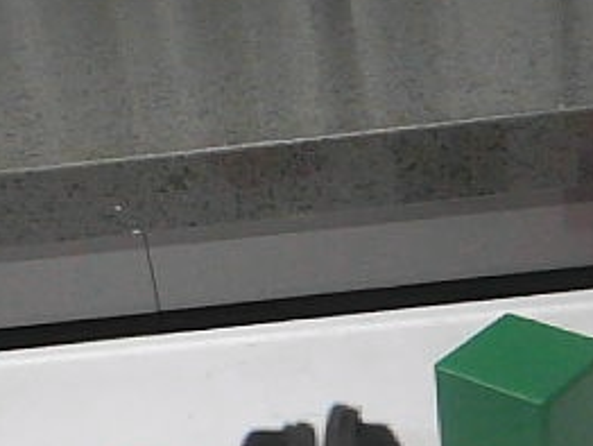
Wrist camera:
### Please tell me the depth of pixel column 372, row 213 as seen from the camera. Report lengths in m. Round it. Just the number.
0.53

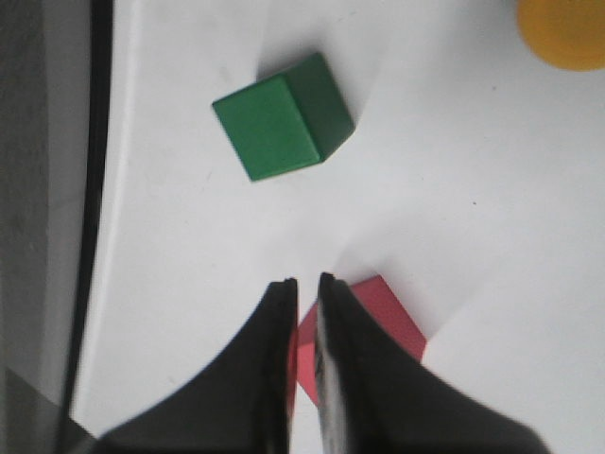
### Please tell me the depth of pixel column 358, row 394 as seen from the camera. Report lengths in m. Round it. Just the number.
0.07

